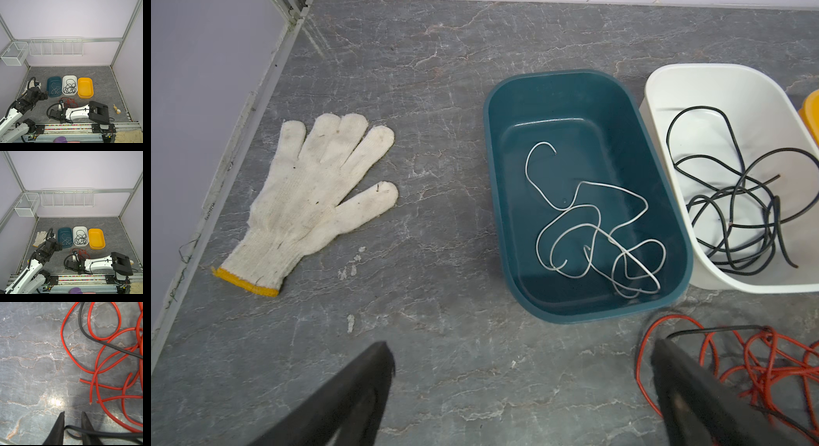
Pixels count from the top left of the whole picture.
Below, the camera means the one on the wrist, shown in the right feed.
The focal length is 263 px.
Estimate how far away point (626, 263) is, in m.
0.28
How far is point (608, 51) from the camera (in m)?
0.41
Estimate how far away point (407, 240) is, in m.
0.29
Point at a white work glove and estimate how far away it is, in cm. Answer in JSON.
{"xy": [316, 197], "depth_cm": 29.2}
